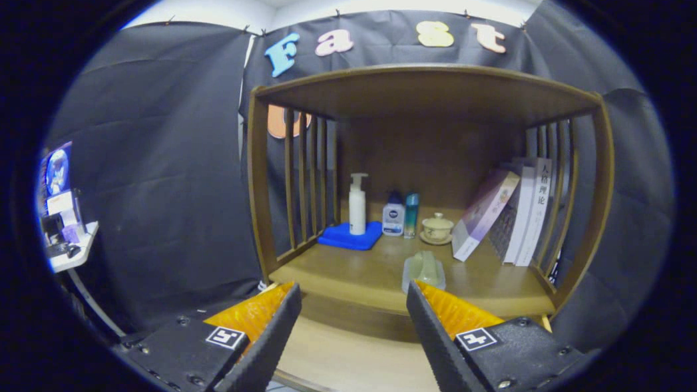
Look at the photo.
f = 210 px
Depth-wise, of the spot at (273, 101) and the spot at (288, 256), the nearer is the spot at (273, 101).
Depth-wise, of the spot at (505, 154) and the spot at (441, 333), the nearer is the spot at (441, 333).
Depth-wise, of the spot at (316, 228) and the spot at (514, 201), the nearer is the spot at (514, 201).
